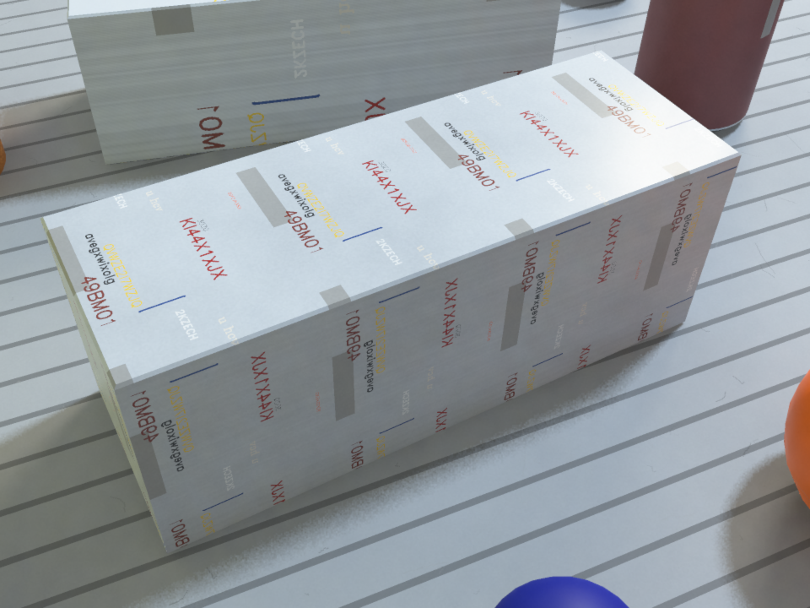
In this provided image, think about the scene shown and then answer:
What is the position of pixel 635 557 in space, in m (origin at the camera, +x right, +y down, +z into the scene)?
(0.066, 0.072, 0.261)

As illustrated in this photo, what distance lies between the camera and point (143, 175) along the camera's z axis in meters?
0.381

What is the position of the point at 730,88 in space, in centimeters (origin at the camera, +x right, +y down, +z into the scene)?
(13.8, -9.1, 38.9)

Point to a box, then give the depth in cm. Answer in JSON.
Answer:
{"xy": [384, 280], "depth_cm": 23.3}

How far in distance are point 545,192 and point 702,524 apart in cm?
10.8

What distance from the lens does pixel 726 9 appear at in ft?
1.191

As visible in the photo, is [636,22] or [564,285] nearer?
[564,285]

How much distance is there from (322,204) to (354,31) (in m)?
0.142

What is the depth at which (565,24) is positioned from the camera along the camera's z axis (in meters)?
0.477

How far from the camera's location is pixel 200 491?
24.7 centimetres

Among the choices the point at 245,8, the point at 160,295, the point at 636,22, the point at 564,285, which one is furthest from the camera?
the point at 636,22

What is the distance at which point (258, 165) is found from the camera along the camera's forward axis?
0.266 meters

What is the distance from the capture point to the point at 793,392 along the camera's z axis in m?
0.305

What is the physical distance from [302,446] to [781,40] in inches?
13.89

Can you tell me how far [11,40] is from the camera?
0.455 m

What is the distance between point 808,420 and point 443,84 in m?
0.217

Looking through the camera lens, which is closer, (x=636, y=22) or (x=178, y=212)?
(x=178, y=212)

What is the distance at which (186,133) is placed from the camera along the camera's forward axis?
1.258ft
